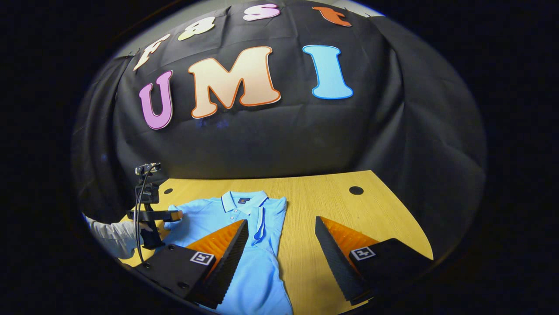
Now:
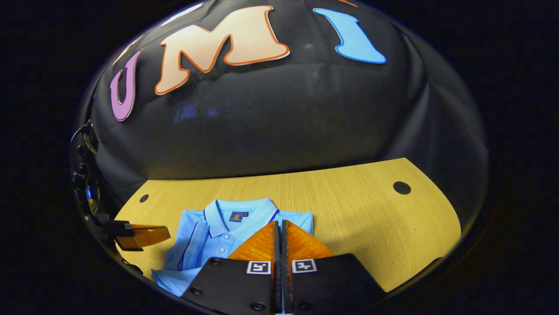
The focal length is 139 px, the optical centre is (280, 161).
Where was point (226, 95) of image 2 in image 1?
[240, 126]
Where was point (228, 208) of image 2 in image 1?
[237, 196]
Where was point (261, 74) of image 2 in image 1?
[262, 113]
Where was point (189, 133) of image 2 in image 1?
[214, 147]
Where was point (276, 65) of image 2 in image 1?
[272, 105]
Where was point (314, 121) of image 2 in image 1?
[294, 144]
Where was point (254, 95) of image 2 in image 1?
[258, 127]
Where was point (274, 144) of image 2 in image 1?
[269, 158]
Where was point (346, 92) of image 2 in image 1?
[318, 124]
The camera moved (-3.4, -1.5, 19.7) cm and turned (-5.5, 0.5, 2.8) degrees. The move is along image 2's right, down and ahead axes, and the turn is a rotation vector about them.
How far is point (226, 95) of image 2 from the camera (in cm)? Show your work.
Same point in image 1: (240, 126)
Lens distortion: too large to triangulate
Depth by eye ≈ 26.5 cm
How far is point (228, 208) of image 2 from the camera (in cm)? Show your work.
Same point in image 1: (237, 196)
Lens distortion: too large to triangulate
Depth by eye ≈ 28.7 cm
